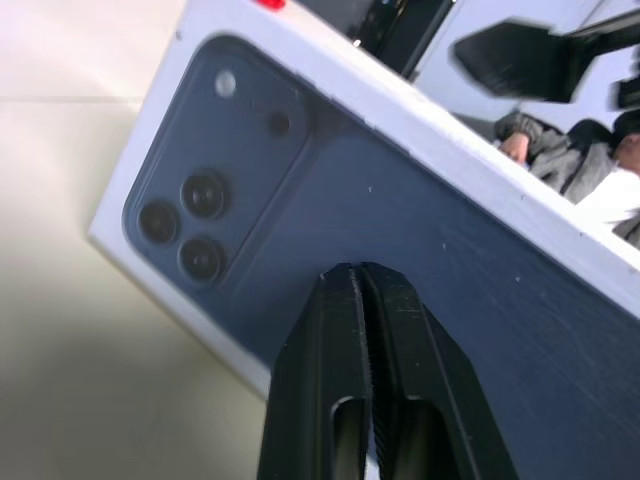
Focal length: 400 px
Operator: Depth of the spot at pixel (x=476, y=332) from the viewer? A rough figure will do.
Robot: 4 inches
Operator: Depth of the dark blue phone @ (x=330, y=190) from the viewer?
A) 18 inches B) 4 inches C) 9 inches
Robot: B
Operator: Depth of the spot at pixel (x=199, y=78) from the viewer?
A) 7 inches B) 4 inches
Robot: B
